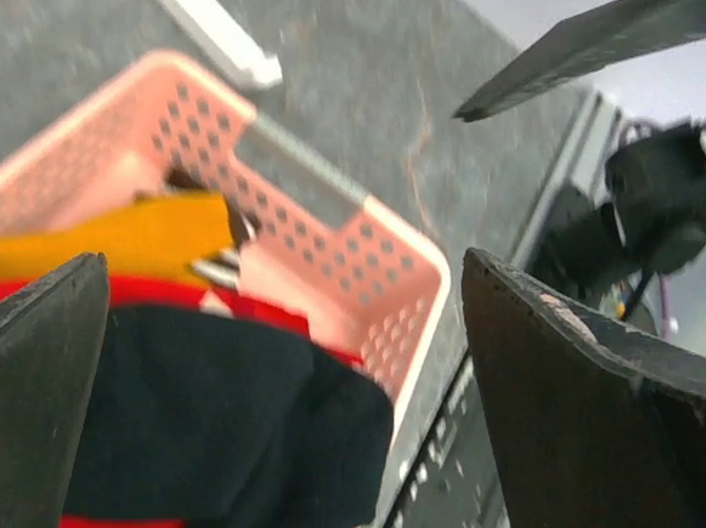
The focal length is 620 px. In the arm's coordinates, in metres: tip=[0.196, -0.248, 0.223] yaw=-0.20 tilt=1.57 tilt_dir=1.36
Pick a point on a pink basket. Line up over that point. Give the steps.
Pink basket: pixel (351, 269)
Where the gripper would land: (150, 436)
Gap right in the picture ≈ 0.114 m
Gap up in the picture ≈ 0.120 m
Picture right, in the arm's axes = (cos(yaw), sin(yaw)) = (cos(-0.20), sin(-0.20)) = (0.980, -0.199)
Picture up, in the arm's axes = (-sin(yaw), cos(yaw)) = (0.199, 0.980)
Move = gap right × picture right + gap up × picture up = 0.114 × (0.980, -0.199) + 0.120 × (0.199, 0.980) = (0.136, 0.095) m
Target = tip + move = (0.196, -0.248) + (0.136, 0.095) = (0.332, -0.153) m
Distance to move = √(0.136² + 0.095²) = 0.166 m
Lined up before moving (within 0.02 m)? 0.166 ≥ 0.02, so no
